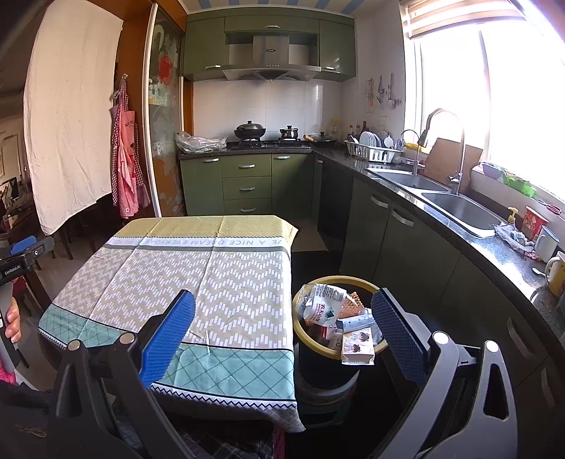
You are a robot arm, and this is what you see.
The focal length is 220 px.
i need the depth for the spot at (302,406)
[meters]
0.49

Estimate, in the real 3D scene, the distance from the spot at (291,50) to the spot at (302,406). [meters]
2.90

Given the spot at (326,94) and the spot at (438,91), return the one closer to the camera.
spot at (438,91)

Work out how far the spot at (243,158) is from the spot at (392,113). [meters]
1.38

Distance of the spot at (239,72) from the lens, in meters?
1.68

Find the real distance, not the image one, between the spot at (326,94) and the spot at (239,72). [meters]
1.03

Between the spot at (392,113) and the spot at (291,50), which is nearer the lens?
spot at (392,113)

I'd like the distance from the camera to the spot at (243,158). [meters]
1.89

